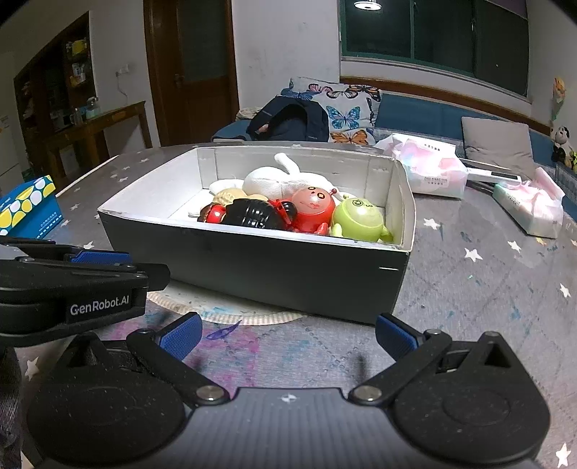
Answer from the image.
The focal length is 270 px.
1. whats closer to the camera the surface at (x=241, y=263) or the surface at (x=278, y=216)
the surface at (x=241, y=263)
2. Could you estimate how far the surface at (x=419, y=294) is from the camera?
approx. 21.3cm
3. Depth of the surface at (x=412, y=202) from the viewer?
approx. 19.6cm
4. Is it the case that the surface at (x=321, y=80) is closer to the camera than the surface at (x=193, y=274)? Return a boolean.
false
5. How long would a straight line from the surface at (x=193, y=274) to the surface at (x=412, y=202) be?
approx. 19.0cm
6. What's the as-the-crow-flies distance from the surface at (x=241, y=263) to the surface at (x=419, y=294)?
approx. 15.4cm
